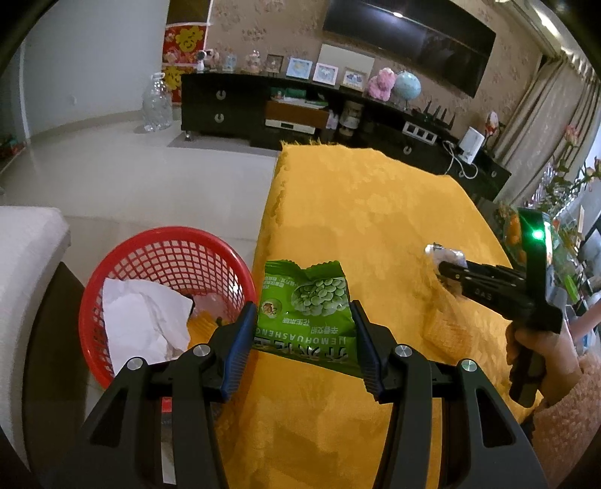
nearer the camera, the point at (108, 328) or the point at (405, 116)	point at (108, 328)
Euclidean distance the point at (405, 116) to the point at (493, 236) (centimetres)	90.8
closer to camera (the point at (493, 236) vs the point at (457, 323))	point at (457, 323)
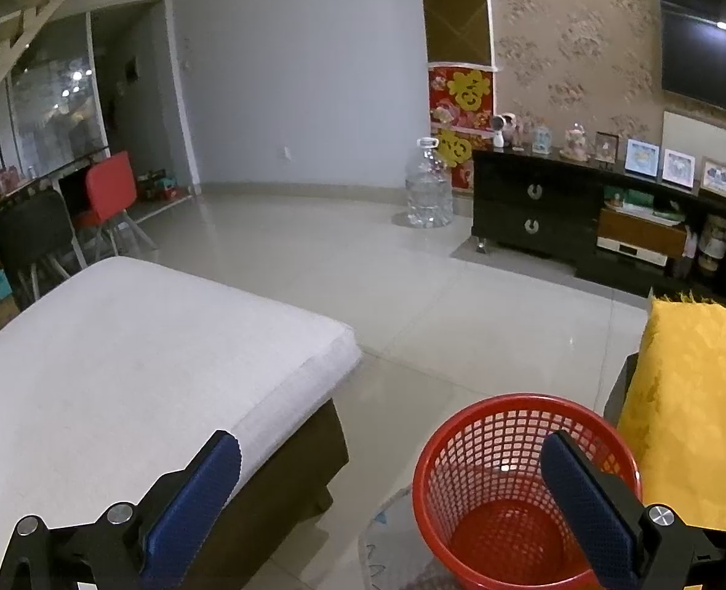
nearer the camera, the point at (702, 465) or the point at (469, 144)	point at (702, 465)
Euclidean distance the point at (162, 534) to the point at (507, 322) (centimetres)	110.4
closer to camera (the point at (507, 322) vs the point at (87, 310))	point at (87, 310)
